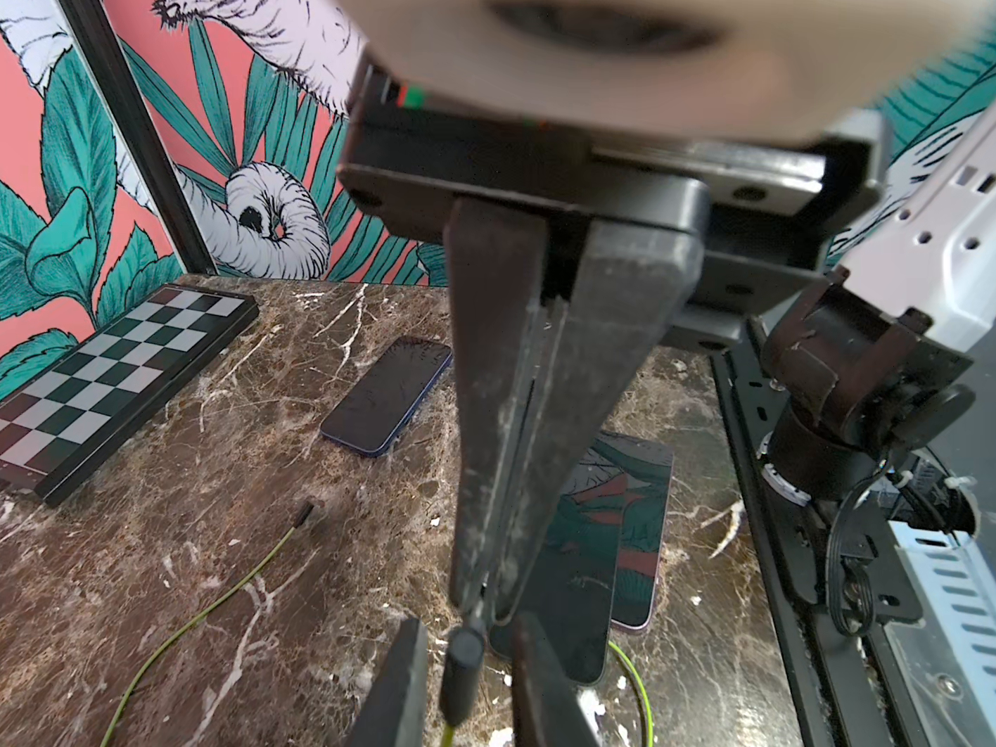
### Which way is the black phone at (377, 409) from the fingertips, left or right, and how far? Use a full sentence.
I need to move sideways to line up with the black phone at (377, 409), and the move is 86 millimeters to the left.

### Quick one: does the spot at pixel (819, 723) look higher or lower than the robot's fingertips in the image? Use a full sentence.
The spot at pixel (819, 723) is lower in the image.

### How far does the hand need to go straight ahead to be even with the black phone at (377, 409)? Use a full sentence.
Looking down the gripper's axis, the fingertips are behind the black phone at (377, 409) by 331 millimeters.

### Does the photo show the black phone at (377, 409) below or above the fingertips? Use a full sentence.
The black phone at (377, 409) appears above the fingertips in the photo.

